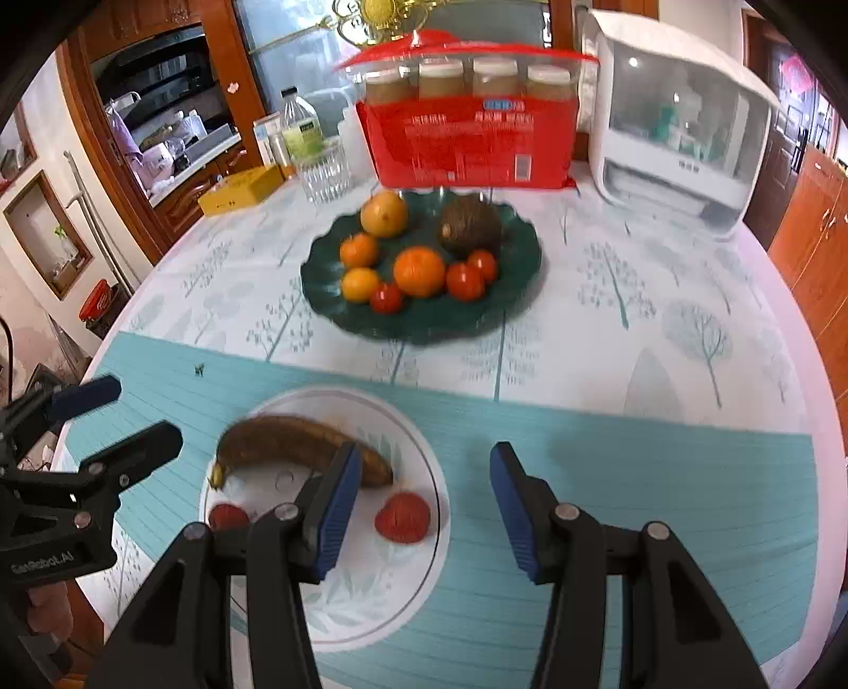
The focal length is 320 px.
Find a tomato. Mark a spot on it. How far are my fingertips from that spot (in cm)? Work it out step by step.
Where the fingertips would meet: pixel (428, 453), depth ≈ 12.9 cm
Tomato: pixel (466, 285), depth ≈ 26.4 cm
Ahead = object depth - fingertip depth = 26.4 - 12.9 = 13.5 cm
Right of the fingertips ≈ 3.3 cm
Down from the fingertips ≈ -10.2 cm
Total distance = √(ahead² + right² + down²) = √(13.5² + 3.3² + (-10.2)²) = 17.2 cm
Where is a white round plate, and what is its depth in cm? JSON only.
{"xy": [378, 584], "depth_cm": 16.9}
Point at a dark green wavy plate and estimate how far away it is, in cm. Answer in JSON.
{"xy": [434, 319], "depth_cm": 26.8}
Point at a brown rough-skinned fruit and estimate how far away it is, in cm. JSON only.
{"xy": [469, 223], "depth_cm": 26.6}
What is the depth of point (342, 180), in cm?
44.0
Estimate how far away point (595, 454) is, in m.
0.197
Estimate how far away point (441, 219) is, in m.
0.278
